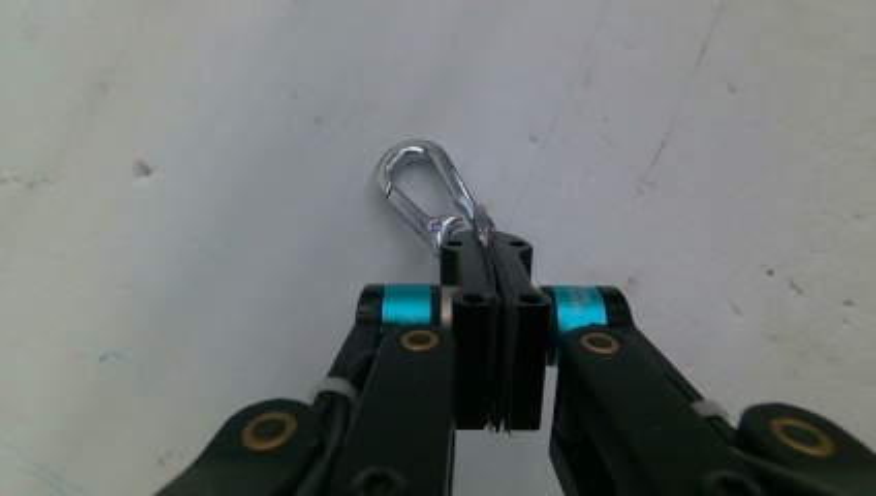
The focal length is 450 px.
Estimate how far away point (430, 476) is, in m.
0.047
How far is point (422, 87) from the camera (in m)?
0.147
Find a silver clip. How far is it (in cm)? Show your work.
Location: (414, 151)
Edge pixels: (401, 215), (457, 176)
Span in pixels = √((457 − 401)² + (215 − 176)²) = 68 px
Real span ≈ 2.1 cm
Depth = focal length × real span ÷ span in pixels = 450 × 2.1 ÷ 68 = 13.9 cm
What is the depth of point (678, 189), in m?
0.142
